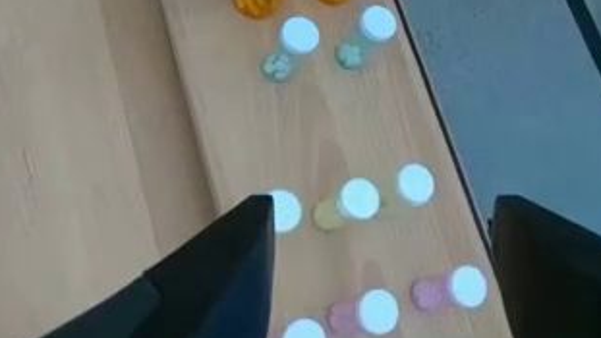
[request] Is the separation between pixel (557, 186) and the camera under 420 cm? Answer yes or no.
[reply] yes
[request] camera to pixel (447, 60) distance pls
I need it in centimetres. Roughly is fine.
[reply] ~174 cm
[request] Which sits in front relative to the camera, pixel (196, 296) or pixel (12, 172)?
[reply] pixel (196, 296)
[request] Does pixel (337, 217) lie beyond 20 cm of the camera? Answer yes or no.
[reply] yes
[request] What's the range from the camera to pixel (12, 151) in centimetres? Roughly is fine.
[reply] ~44 cm
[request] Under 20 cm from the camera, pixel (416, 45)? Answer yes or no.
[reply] no
